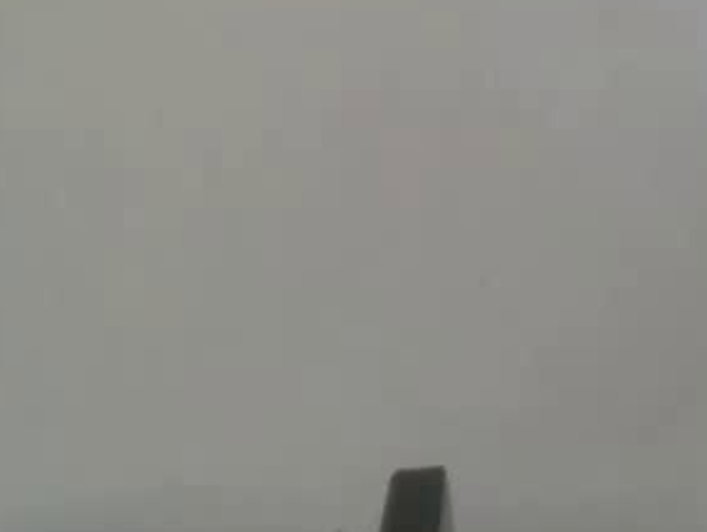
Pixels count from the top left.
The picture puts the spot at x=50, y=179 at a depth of thirty-five centimetres.
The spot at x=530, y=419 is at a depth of thirty-five centimetres.
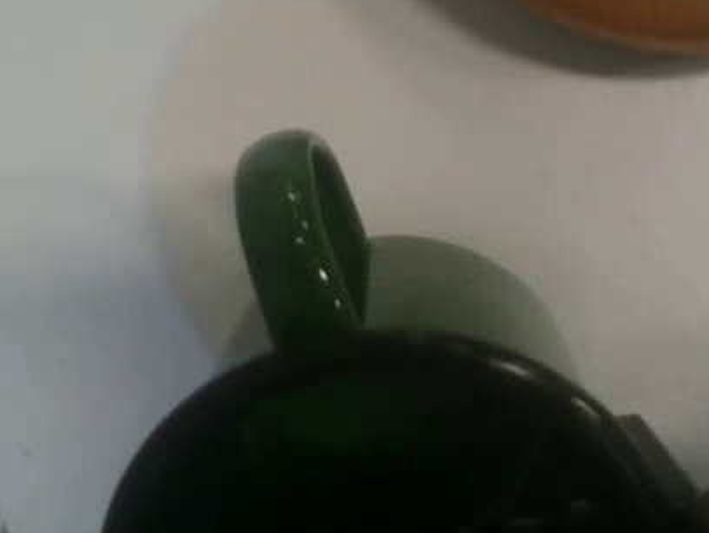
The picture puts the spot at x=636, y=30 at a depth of twenty-two centimetres.
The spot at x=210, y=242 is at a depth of twenty-four centimetres.
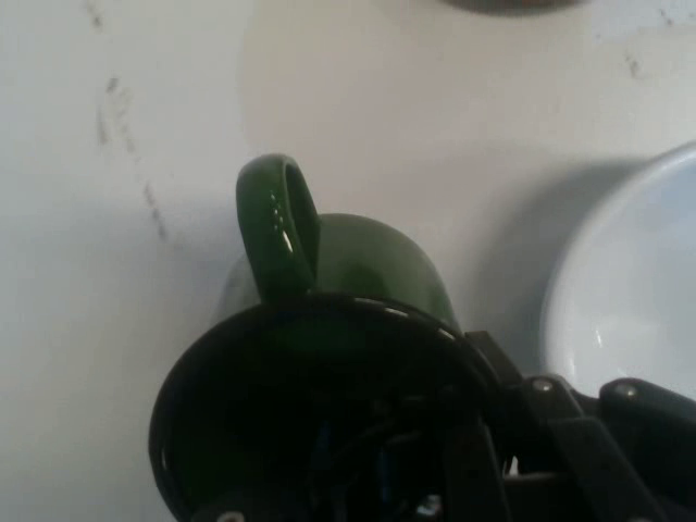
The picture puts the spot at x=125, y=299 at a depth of thirty-two centimetres.
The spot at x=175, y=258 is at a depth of thirty-two centimetres.
